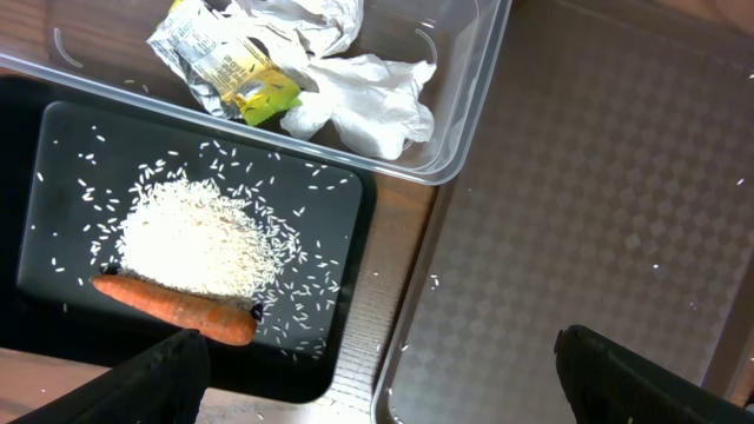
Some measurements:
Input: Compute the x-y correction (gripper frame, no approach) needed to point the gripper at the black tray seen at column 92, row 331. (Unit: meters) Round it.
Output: Left by 0.23 meters, down by 0.15 meters
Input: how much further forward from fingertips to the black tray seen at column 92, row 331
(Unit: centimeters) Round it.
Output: 16 centimeters
